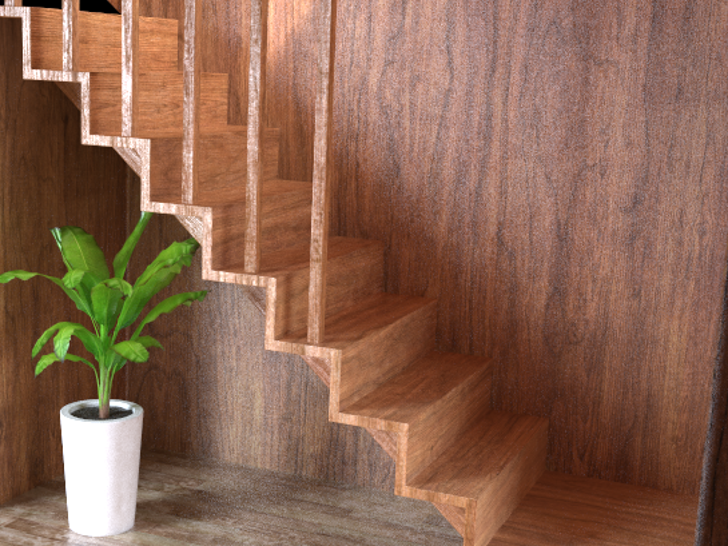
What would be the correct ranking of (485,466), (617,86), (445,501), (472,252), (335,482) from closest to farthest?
(445,501)
(485,466)
(617,86)
(472,252)
(335,482)

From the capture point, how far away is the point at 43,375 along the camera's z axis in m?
4.00

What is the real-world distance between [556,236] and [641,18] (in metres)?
0.71

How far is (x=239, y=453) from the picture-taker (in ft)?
14.3

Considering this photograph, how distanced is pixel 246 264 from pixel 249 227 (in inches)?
4.2

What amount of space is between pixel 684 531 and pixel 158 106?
2.05m

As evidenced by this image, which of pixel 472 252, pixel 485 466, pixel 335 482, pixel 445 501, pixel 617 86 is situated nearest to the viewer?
pixel 445 501

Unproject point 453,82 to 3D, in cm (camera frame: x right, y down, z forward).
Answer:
(29, -61, 384)

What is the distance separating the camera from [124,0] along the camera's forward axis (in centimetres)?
334

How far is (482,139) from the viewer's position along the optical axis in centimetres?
383

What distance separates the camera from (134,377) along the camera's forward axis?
14.7ft

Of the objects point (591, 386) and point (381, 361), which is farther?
point (591, 386)

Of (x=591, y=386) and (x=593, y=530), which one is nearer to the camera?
(x=593, y=530)

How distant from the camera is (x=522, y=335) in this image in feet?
12.7

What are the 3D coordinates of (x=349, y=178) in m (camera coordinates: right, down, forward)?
(-0.05, -0.32, 4.03)

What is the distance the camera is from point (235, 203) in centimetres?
342

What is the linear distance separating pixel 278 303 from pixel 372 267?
71 centimetres

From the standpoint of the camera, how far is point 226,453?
437cm

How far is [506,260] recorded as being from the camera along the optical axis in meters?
3.86

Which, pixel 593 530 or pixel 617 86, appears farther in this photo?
pixel 617 86

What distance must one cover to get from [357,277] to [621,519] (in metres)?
1.11

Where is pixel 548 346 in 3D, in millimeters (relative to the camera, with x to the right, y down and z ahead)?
(598, 239, 3853)

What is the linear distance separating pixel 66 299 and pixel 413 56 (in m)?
1.45
